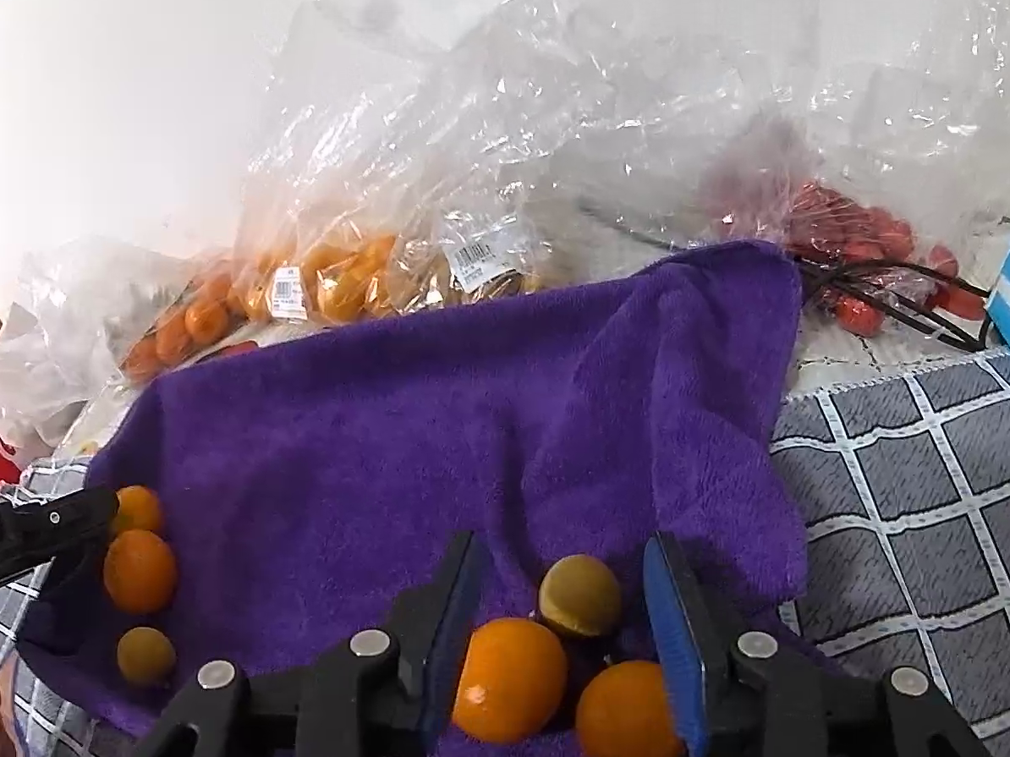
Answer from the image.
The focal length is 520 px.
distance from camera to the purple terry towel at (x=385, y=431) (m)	0.23
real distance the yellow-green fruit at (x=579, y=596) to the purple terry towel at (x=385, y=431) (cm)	14
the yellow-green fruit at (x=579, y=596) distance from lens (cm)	14
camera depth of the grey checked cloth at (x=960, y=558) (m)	0.13
